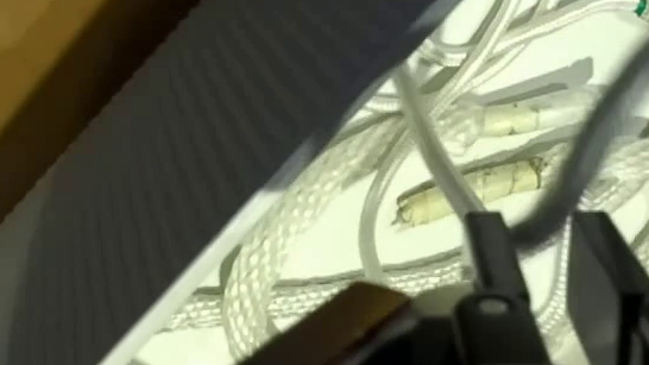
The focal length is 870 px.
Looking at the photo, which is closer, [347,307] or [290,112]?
[347,307]

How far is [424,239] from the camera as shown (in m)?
0.392

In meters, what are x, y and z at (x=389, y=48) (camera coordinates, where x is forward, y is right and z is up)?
(0.191, 0.014, 0.030)

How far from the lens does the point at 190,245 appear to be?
202 mm

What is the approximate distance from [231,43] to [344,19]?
2.70 inches

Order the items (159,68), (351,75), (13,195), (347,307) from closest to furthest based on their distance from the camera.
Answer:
(347,307)
(351,75)
(159,68)
(13,195)

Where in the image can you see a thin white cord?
[436,146]

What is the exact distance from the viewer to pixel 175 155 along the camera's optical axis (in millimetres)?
249

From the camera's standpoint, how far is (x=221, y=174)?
214 millimetres

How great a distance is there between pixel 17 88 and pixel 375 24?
19.2cm

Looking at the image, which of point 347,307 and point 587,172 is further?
point 587,172

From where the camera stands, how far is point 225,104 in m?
0.246

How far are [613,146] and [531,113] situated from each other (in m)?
0.051

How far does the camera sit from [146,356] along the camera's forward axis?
383mm

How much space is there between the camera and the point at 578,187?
0.393 m

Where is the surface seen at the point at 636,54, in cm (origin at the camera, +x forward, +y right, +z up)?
(38.2, 14.0, 5.8)

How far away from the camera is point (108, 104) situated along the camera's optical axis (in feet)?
1.165

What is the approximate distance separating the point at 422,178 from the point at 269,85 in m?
0.160
